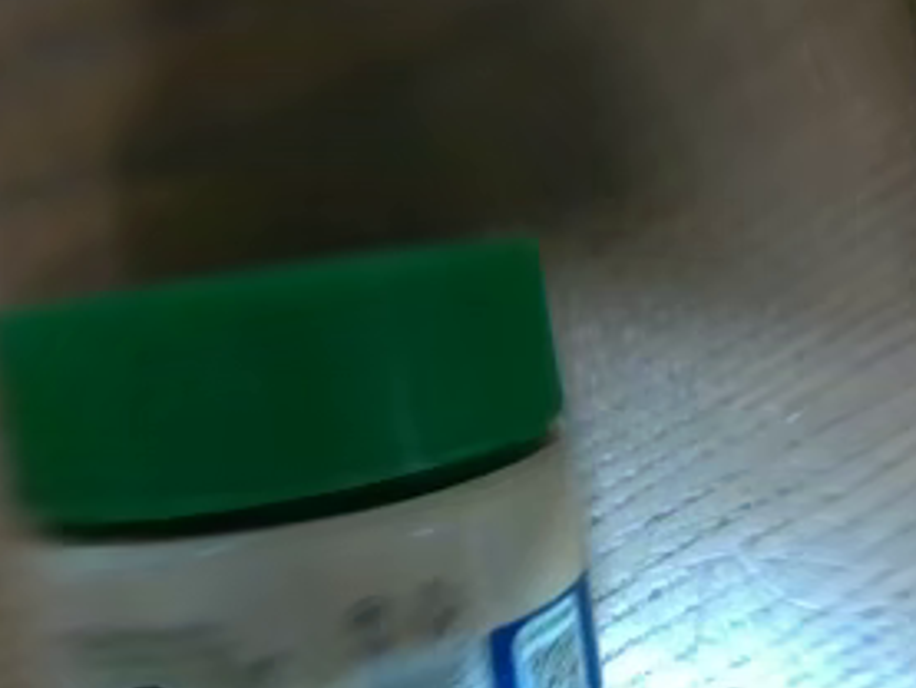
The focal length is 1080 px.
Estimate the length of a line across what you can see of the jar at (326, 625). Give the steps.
Actual size ≈ 5.9 cm
Edges: (48, 666), (588, 587)
Size in the image = √((588 - 48)² + (666 - 587)²) = 546 px
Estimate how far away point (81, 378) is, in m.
0.105
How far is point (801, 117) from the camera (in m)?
0.165
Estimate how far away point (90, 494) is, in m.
0.106
